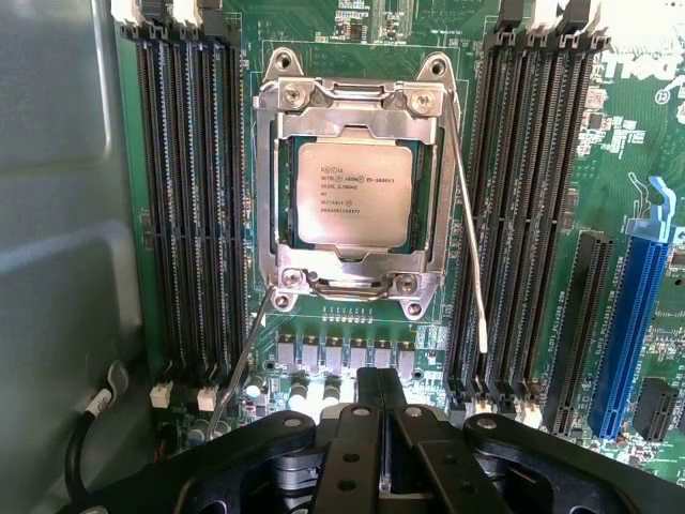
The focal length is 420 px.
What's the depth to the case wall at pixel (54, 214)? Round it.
Around 5 inches

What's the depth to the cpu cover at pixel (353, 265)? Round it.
Around 7 inches

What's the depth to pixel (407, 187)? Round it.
Around 6 inches

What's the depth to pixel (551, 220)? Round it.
Around 6 inches

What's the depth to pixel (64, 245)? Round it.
Around 5 inches

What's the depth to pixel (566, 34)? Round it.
Around 5 inches

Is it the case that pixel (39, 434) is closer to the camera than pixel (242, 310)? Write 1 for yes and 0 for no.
1

